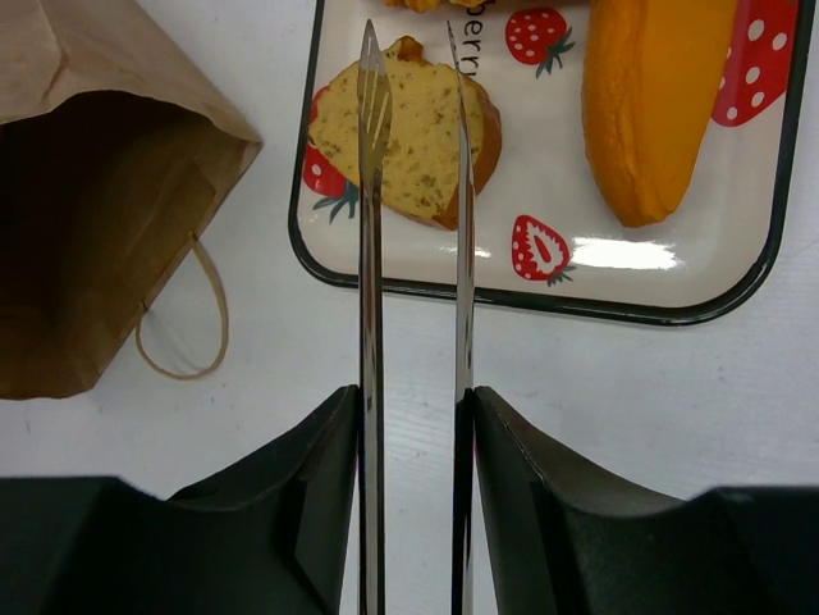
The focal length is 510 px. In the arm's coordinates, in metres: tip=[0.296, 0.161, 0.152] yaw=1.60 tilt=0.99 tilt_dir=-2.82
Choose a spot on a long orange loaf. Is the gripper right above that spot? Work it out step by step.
Long orange loaf: at (653, 103)
Where the gripper would land: (520, 360)
Error right in the image ≈ 0.068 m
Error up in the image ≈ 0.109 m
Image right, in the arm's axes = (cos(yaw), sin(yaw)) = (cos(1.60), sin(1.60)) = (-0.029, 1.000)
Image up, in the arm's axes = (-sin(yaw), cos(yaw)) = (-1.000, -0.029)
Move = error right * image right + error up * image up = 0.068 * (-0.029, 1.000) + 0.109 * (-1.000, -0.029) = (-0.111, 0.065) m
Goal = tip + move = (0.296, 0.161) + (-0.111, 0.065) = (0.185, 0.226) m
Length of the move = sqrt((-0.111)^2 + 0.065^2) = 0.129 m
Lined up (within 0.02 m)? 0.129 >= 0.02, so no
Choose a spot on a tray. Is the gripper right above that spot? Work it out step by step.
Tray: at (550, 308)
Where the gripper would land: (520, 360)
Error right in the image ≈ 0.018 m
Error up in the image ≈ 0.027 m
Image right, in the arm's axes = (cos(yaw), sin(yaw)) = (cos(1.60), sin(1.60)) = (-0.029, 1.000)
Image up, in the arm's axes = (-sin(yaw), cos(yaw)) = (-1.000, -0.029)
Move = error right * image right + error up * image up = 0.018 * (-0.029, 1.000) + 0.027 * (-1.000, -0.029) = (-0.028, 0.017) m
Goal = tip + move = (0.296, 0.161) + (-0.028, 0.017) = (0.268, 0.178) m
Length of the move = sqrt((-0.028)^2 + 0.017^2) = 0.033 m
Lined up (within 0.02 m)? 0.033 >= 0.02, so no
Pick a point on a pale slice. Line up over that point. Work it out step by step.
Pale slice: at (416, 151)
Where the gripper would land: (520, 360)
Error right in the image ≈ -0.051 m
Error up in the image ≈ 0.115 m
Image right, in the arm's axes = (cos(yaw), sin(yaw)) = (cos(1.60), sin(1.60)) = (-0.029, 1.000)
Image up, in the arm's axes = (-sin(yaw), cos(yaw)) = (-1.000, -0.029)
Move = error right * image right + error up * image up = -0.051 * (-0.029, 1.000) + 0.115 * (-1.000, -0.029) = (-0.114, -0.054) m
Goal = tip + move = (0.296, 0.161) + (-0.114, -0.054) = (0.182, 0.107) m
Length of the move = sqrt((-0.114)^2 + (-0.054)^2) = 0.126 m
Already lined up (within 0.02 m)? 0.126 >= 0.02, so no
